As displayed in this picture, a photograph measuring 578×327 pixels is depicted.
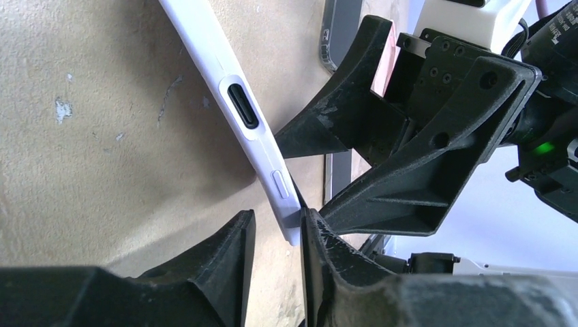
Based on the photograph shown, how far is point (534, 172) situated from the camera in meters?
0.22

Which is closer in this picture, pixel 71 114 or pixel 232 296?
pixel 232 296

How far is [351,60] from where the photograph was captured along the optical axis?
0.666 feet

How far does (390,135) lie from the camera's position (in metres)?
0.20

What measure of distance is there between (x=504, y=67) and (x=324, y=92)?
0.11 m

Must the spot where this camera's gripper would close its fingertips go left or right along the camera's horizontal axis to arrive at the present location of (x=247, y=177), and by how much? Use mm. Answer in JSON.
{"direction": "left", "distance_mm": 25}

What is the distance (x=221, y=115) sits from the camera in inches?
7.00

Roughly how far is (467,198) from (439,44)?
24.68 inches

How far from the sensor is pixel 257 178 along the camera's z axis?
0.22 metres

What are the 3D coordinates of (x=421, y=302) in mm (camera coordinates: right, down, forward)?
(14, 15, 31)

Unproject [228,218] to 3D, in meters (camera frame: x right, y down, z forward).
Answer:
(-0.043, 0.034, 0.194)

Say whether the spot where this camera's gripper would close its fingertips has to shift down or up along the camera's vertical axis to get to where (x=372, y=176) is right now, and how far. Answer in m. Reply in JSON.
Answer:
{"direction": "up", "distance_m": 0.020}

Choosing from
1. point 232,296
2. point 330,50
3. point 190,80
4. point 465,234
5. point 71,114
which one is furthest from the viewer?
point 465,234

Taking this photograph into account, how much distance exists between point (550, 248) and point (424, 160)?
0.69 meters

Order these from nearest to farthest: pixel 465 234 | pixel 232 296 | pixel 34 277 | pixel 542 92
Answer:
pixel 34 277 → pixel 232 296 → pixel 542 92 → pixel 465 234

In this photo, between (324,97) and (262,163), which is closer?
(262,163)

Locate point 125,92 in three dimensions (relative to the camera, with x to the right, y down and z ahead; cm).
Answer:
(-7.3, -3.2, 12.6)

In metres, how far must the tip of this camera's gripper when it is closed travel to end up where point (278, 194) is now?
0.02

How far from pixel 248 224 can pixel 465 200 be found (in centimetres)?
70.6

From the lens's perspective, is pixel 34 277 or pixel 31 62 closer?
pixel 34 277

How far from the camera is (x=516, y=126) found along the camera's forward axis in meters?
0.20

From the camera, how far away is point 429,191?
168 millimetres

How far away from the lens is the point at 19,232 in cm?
9.9

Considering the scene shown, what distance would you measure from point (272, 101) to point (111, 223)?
13.8 centimetres

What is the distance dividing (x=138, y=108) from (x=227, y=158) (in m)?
0.07

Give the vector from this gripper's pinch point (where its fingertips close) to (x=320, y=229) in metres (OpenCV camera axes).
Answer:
(0.018, -0.001, -0.039)

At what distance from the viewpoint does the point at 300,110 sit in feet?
0.86
